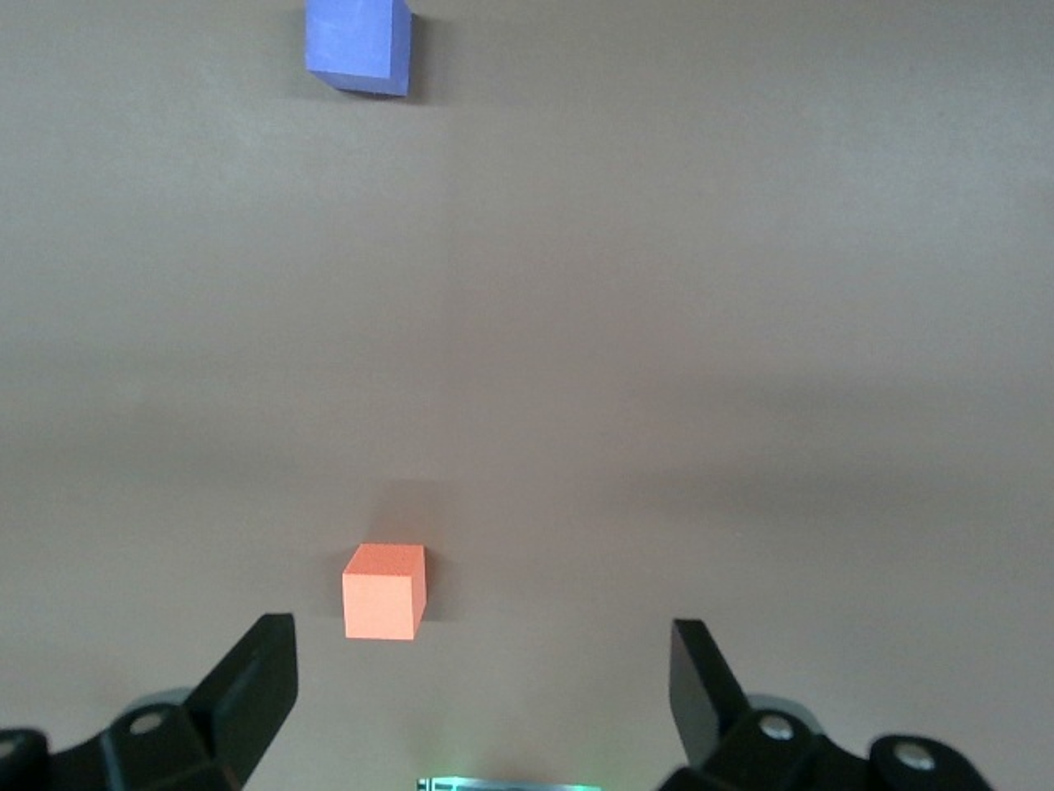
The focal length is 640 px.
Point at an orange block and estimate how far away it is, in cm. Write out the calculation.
Location: (386, 572)
Edge pixels: (384, 544), (384, 638)
Span in the image = 638 - 544 = 94 px
Actual span: about 8.3 cm
Depth = focal length * actual span / span in the image = 640 * 8.3 / 94 = 56.5 cm
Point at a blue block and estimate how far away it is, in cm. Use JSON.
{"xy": [356, 50], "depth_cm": 43.9}
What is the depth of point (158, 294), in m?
0.545
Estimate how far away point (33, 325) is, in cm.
55.3
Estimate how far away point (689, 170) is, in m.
0.512
